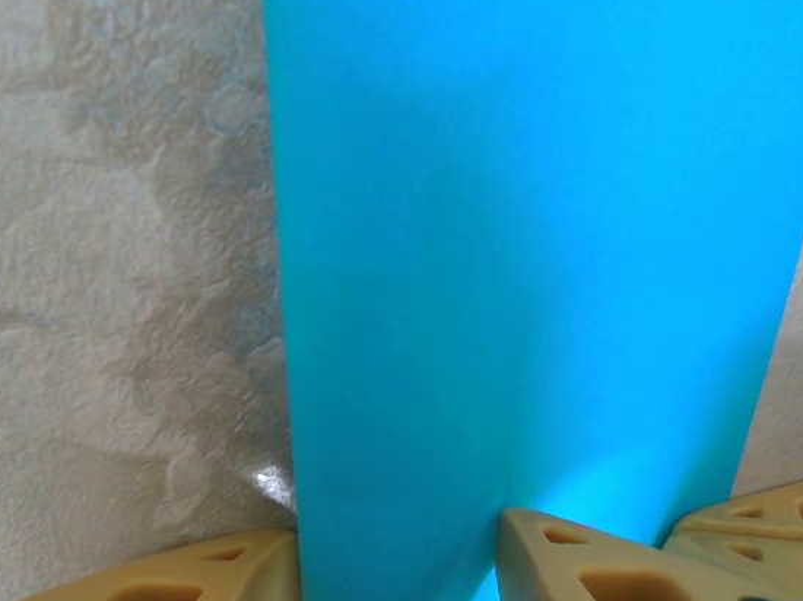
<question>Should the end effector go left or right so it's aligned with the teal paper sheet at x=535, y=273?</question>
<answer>right</answer>
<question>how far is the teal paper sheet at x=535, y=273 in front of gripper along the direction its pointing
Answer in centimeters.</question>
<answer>about 0.7 centimetres</answer>
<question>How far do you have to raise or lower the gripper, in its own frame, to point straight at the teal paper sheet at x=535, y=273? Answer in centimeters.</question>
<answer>up 4.4 centimetres</answer>
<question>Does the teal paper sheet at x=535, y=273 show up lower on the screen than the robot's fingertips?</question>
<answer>no</answer>
